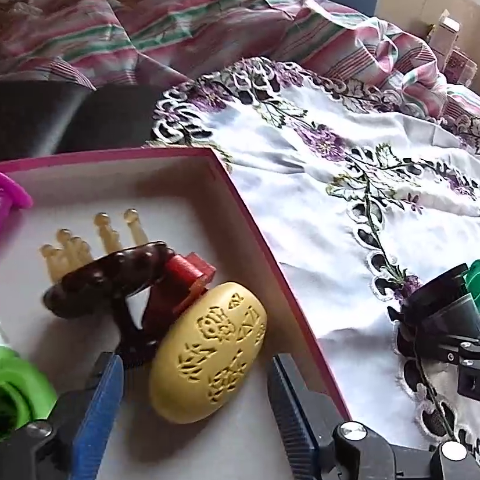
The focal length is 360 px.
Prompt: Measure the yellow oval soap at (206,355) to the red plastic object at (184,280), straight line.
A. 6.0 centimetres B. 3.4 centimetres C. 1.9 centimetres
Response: B

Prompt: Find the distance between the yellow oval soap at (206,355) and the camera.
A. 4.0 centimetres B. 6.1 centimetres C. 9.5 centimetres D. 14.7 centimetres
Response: D

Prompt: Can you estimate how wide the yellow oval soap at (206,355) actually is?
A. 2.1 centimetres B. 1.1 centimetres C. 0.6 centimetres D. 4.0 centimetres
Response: D

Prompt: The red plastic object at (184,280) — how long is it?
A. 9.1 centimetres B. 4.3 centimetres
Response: B

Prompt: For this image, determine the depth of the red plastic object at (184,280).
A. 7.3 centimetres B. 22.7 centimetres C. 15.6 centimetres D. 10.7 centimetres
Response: C

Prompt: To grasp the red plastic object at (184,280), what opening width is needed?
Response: 1.8 centimetres

